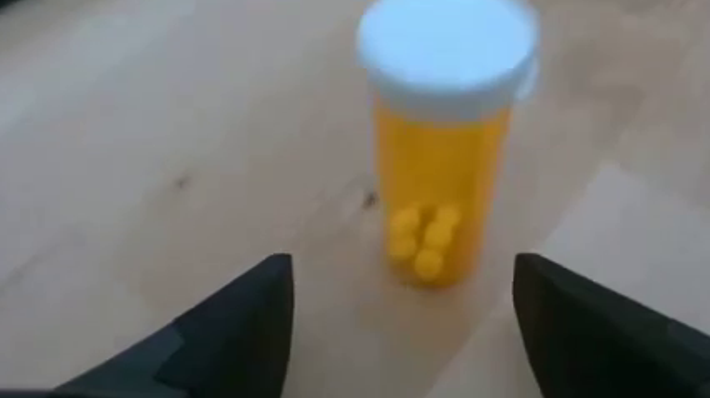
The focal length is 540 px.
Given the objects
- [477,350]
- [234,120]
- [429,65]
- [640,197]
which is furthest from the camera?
[234,120]

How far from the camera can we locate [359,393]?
0.110 metres

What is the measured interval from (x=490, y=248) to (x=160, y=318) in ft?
0.254

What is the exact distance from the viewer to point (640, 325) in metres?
0.073

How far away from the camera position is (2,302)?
0.416 feet

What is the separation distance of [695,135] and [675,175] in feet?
0.056

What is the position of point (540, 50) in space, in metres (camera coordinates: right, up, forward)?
(0.059, 0.047, 0.169)

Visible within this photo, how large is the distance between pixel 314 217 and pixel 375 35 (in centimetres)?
6.5

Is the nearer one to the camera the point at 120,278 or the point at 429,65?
the point at 429,65

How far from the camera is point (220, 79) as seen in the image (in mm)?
170

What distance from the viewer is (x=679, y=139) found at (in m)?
0.145

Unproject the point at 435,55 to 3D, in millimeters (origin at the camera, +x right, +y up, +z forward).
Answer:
(12, 21, 77)

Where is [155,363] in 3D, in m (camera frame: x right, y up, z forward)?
(-0.024, -0.020, 0.065)

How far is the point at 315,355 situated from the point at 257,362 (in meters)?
0.035

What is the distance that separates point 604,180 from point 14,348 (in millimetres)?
146

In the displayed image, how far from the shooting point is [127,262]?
0.131 meters

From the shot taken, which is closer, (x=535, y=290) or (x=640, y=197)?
(x=535, y=290)

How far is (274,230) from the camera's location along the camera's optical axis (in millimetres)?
135

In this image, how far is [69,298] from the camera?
0.126m

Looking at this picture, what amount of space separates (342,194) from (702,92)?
0.110 m

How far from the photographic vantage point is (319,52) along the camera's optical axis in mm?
175

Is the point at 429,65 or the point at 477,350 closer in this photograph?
the point at 429,65

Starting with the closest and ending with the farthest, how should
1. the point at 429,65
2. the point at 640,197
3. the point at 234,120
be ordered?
1. the point at 429,65
2. the point at 640,197
3. the point at 234,120
